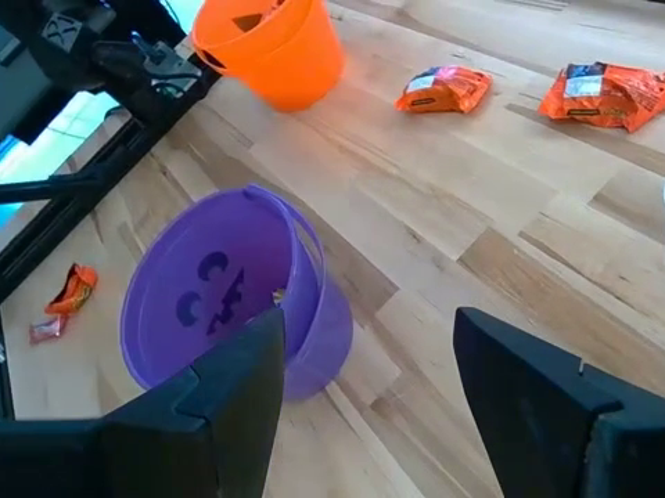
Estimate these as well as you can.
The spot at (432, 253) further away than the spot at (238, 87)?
no
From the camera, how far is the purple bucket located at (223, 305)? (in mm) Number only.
391
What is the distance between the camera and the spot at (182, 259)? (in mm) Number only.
354
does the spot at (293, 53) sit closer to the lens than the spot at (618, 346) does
no
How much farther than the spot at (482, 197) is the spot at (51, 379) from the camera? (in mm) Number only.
151
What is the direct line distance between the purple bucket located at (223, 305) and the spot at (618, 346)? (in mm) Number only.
294
